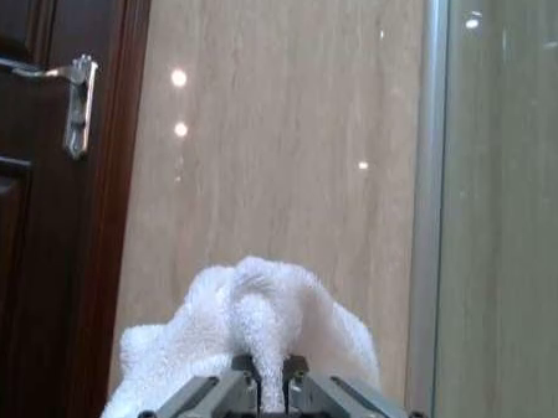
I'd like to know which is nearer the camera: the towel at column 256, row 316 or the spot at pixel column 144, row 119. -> towel at column 256, row 316
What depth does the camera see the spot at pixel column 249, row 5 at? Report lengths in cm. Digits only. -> 73.2
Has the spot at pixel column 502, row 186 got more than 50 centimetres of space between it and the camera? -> yes
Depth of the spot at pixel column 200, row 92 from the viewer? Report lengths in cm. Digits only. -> 69.0
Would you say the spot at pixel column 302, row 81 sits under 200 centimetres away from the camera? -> yes
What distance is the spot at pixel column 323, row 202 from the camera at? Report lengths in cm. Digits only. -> 73.0
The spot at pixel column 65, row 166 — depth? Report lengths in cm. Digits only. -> 70.8
